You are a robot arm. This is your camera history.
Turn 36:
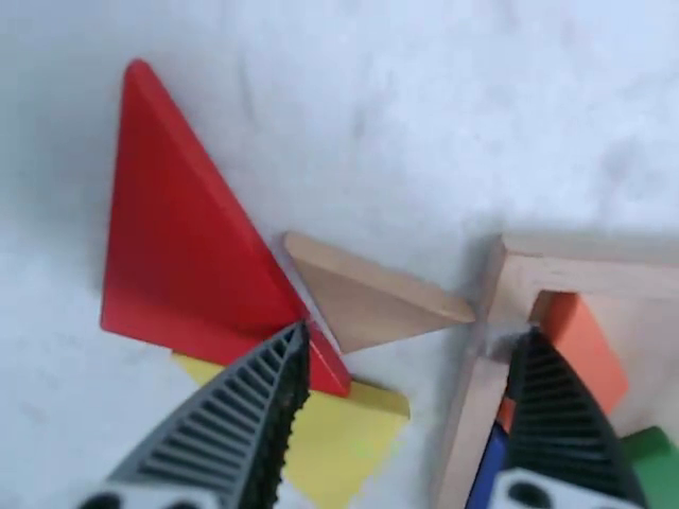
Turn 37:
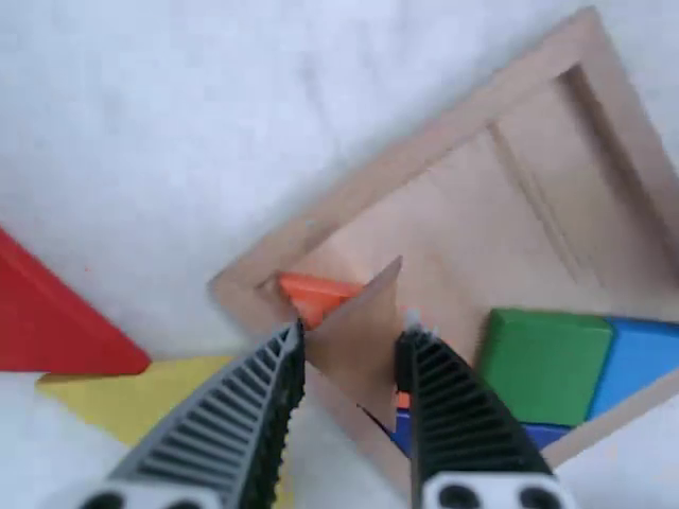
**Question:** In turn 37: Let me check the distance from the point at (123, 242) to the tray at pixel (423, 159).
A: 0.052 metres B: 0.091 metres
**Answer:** B

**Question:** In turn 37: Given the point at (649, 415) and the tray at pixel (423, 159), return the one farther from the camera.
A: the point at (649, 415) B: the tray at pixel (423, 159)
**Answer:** A

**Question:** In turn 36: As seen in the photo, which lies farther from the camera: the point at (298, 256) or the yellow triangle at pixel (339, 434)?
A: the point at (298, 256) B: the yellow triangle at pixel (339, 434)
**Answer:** B

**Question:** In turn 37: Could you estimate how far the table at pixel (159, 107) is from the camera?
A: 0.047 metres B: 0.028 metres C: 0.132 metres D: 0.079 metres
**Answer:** C

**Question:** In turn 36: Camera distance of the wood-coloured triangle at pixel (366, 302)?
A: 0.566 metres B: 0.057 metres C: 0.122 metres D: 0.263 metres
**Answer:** C

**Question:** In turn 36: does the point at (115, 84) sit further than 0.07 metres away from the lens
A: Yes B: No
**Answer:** A

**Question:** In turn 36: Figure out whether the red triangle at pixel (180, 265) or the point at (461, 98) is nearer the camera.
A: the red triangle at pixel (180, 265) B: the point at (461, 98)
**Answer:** B

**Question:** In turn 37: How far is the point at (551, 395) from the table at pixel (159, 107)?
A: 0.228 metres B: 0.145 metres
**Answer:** B

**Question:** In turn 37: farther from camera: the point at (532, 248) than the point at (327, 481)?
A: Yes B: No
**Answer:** B

